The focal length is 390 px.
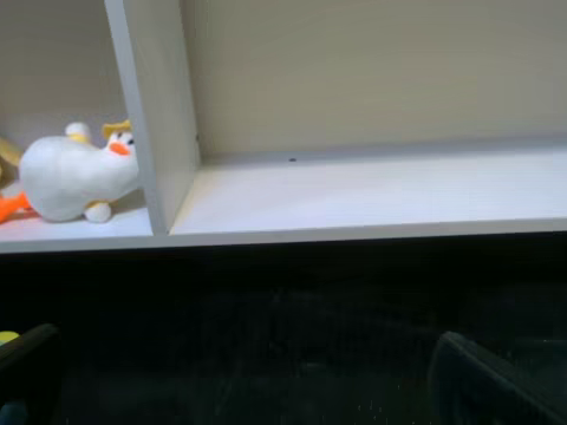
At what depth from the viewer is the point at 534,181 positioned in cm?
37.4

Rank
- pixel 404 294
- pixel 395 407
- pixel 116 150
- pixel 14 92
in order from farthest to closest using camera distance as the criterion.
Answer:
pixel 14 92 > pixel 404 294 > pixel 116 150 > pixel 395 407

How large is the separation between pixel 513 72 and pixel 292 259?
0.316 meters

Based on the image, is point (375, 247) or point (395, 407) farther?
point (375, 247)

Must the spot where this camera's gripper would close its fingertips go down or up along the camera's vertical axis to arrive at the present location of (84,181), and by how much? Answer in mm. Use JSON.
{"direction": "up", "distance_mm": 58}

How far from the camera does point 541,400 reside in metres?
0.072

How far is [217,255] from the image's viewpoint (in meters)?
0.444

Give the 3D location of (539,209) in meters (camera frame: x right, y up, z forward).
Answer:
(0.202, 0.002, 0.325)

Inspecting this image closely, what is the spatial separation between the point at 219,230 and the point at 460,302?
0.224 meters

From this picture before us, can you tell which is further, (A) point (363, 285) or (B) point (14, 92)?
(B) point (14, 92)

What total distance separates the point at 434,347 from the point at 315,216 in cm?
13.8

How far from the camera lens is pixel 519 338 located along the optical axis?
32.1cm

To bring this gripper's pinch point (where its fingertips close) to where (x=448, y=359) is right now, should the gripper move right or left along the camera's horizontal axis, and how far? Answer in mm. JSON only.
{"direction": "right", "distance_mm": 47}

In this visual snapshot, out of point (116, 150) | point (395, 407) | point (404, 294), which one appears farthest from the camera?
point (404, 294)

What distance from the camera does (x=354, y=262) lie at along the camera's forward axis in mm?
420

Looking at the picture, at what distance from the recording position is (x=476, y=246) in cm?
44.0

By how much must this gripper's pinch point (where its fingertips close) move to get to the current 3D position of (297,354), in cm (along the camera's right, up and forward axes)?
(1.9, -8.2, 21.1)

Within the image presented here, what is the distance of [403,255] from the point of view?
0.429 metres

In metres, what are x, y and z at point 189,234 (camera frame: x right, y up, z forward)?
(-0.077, -0.018, 0.312)

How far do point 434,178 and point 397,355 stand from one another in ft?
0.575

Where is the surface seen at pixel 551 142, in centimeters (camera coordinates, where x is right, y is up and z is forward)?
(29.8, 7.9, 46.1)

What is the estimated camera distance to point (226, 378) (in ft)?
0.952

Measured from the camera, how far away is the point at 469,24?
422 mm

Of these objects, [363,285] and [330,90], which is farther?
[330,90]

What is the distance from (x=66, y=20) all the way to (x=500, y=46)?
1.509 feet

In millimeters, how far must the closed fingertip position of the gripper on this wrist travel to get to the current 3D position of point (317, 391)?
207

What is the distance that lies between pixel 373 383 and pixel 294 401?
0.060 metres
